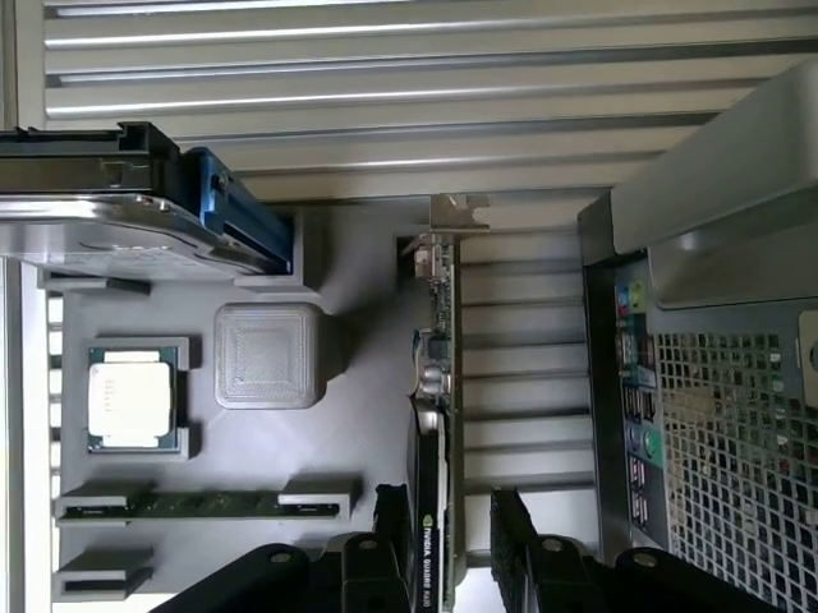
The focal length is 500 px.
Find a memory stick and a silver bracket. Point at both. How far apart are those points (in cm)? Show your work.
Memory stick: at (205, 507), depth ≈ 25.0 cm
Silver bracket: at (458, 211), depth ≈ 15.6 cm
Difference across the image ≈ 17.4 cm
Depth difference = 25.0 - 15.6 = 9.4 cm
Straight-line distance = sqrt(difference across the image^2 + depth difference^2) = sqrt(17.4^2 + 9.4^2) = 19.8 cm
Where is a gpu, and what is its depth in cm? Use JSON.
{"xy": [439, 370], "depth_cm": 20.3}
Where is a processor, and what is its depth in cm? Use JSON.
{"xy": [128, 399], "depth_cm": 25.6}
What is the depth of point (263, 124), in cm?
28.6
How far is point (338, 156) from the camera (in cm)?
28.5
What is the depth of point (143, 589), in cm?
26.7
